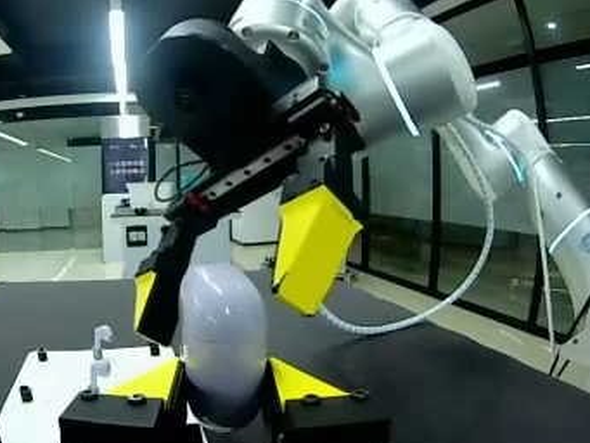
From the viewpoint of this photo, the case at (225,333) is 0.11 meters away.
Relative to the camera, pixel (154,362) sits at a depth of 0.32 meters.
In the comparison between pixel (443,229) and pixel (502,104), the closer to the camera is pixel (502,104).
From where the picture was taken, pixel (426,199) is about 2.84 meters away.
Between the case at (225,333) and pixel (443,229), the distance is 2.85 meters.
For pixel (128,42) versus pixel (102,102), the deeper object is pixel (102,102).
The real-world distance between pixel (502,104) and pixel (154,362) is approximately 2.64 meters.
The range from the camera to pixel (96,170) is 4.10 meters.
